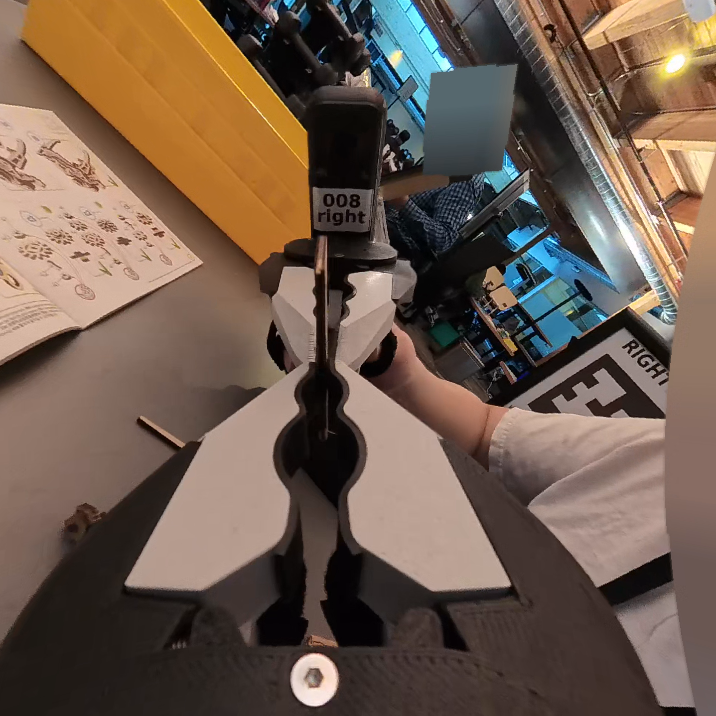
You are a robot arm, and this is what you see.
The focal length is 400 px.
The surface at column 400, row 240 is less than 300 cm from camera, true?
Yes
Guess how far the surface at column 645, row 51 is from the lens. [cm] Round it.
Around 459 cm
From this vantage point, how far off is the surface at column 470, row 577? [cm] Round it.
Around 6 cm
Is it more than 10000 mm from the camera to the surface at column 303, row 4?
No
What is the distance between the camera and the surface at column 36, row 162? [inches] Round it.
Around 10 in
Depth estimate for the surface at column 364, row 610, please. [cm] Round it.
Around 21 cm
